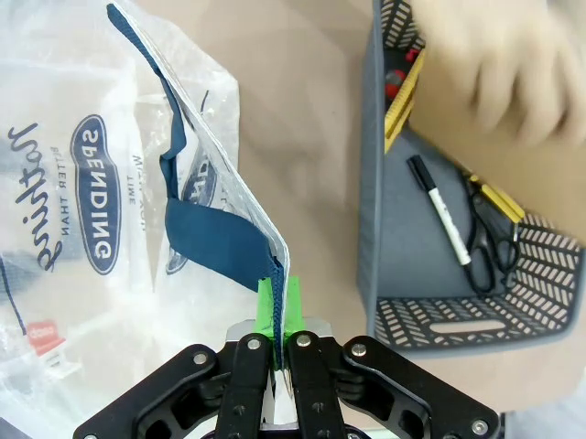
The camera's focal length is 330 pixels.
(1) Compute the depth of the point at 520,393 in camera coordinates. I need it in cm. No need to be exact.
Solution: 38 cm
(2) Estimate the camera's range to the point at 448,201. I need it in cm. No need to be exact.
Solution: 36 cm
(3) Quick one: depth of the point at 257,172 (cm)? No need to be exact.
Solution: 36 cm
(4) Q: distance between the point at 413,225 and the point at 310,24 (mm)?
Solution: 269 mm
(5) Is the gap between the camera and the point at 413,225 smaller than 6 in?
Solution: No
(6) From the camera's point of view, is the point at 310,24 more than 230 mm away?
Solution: Yes
